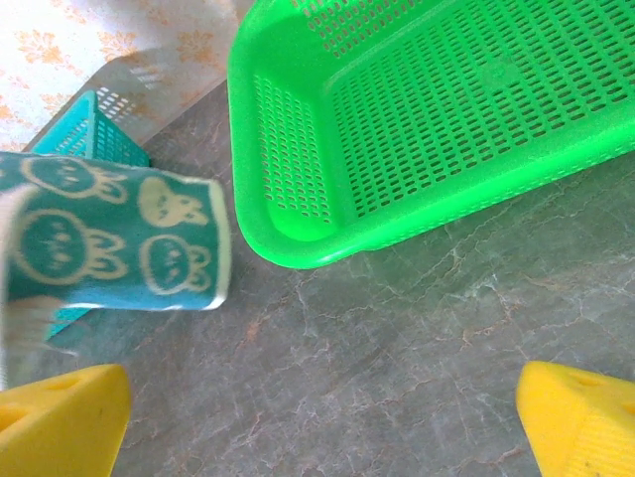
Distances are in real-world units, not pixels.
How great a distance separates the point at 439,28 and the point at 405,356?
0.274m

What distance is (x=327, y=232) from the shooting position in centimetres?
30.8

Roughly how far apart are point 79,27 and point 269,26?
0.948 feet

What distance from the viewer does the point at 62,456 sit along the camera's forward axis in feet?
0.234

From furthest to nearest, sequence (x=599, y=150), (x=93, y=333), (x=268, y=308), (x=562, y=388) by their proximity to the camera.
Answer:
(x=93, y=333) > (x=268, y=308) > (x=599, y=150) > (x=562, y=388)

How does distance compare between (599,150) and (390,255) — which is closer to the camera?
(599,150)

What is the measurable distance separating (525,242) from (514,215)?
2.1 cm

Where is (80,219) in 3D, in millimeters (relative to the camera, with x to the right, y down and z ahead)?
(-180, -12, 288)

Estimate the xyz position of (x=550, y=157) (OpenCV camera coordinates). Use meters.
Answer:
(0.098, -0.033, 0.166)

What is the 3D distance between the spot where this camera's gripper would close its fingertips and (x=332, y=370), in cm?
22.0

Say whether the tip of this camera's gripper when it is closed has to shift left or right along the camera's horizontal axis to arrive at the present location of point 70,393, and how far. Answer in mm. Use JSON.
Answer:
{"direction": "left", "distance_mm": 50}

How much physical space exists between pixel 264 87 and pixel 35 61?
37.1 centimetres

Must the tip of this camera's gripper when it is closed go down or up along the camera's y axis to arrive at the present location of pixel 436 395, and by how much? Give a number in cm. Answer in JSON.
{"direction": "down", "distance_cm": 7.0}

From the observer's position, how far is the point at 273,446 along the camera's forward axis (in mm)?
311

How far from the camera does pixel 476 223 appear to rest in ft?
0.895

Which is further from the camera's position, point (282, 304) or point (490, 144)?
point (282, 304)

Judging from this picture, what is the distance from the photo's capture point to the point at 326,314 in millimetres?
320

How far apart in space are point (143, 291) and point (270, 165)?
0.147 m

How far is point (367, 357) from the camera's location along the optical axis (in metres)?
0.289

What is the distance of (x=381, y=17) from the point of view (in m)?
0.347

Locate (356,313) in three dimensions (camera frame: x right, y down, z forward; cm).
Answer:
(2.8, 6.1, 30.5)

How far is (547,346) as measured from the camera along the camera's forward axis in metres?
0.228

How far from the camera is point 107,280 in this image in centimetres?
29.9

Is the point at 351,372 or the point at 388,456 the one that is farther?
the point at 351,372

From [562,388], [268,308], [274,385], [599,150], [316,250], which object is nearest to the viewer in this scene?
[562,388]

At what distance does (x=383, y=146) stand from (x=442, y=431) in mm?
218

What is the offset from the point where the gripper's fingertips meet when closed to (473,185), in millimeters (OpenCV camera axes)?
(71, -58, 87)
